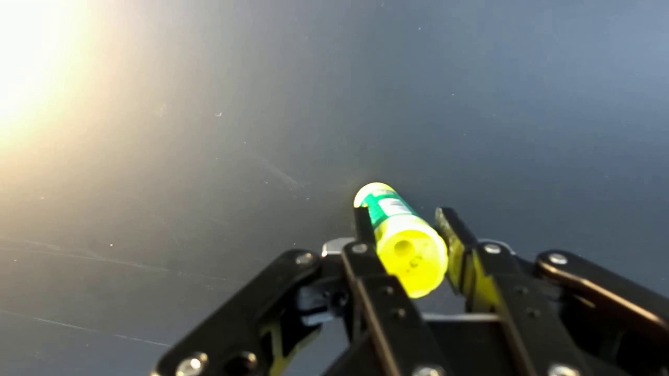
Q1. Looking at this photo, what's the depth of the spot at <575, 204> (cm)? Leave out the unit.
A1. 26.9

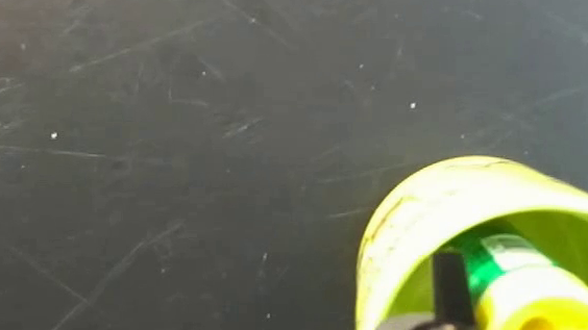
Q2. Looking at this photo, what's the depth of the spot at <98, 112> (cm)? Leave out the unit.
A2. 27.1

